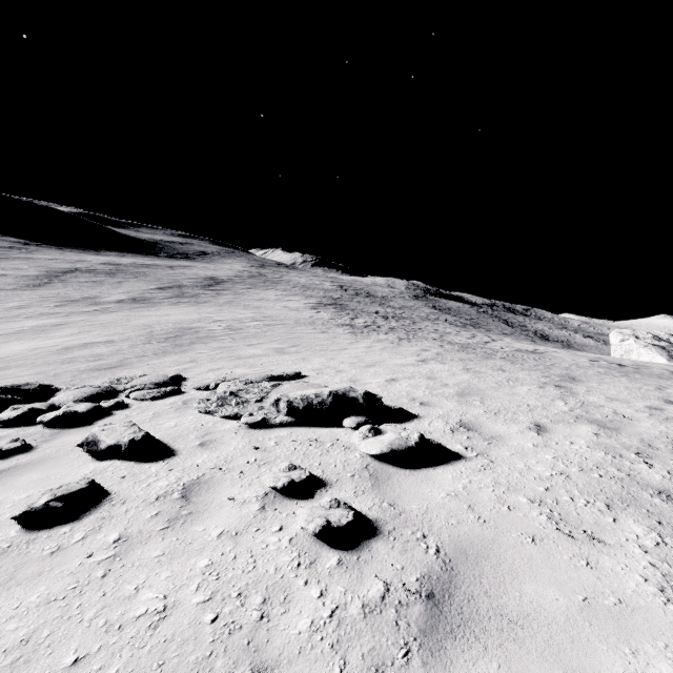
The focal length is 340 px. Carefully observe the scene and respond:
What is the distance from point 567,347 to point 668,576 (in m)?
57.7

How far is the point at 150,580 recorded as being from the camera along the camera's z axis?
263 cm

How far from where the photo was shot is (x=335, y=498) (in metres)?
3.34

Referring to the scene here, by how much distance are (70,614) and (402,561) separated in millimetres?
2445

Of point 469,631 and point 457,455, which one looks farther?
point 457,455

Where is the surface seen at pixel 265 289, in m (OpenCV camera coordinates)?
(-11.27, -7.43, 53.41)

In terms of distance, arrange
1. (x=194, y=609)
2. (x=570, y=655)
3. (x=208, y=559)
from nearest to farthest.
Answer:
(x=570, y=655)
(x=194, y=609)
(x=208, y=559)

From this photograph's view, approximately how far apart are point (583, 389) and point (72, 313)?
105ft

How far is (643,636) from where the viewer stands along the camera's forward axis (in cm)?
205

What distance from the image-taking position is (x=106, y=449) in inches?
194

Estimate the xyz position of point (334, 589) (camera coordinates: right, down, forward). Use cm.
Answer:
(-1, 186, 248)

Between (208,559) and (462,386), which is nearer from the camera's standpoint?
(208,559)

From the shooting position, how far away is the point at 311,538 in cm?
303

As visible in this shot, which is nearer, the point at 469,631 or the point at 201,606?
the point at 469,631

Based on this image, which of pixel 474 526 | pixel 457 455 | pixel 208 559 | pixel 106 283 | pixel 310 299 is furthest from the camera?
pixel 310 299

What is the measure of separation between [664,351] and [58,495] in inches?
2132

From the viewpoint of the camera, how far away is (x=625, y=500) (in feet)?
11.2

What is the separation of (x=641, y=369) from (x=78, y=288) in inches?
1831

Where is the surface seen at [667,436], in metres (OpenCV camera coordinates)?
(4.77, 1.45, 4.86)

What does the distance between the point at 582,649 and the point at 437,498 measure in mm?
1618

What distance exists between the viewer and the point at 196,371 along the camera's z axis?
11.0m

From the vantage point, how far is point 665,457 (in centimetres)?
429

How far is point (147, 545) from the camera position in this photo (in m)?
3.04
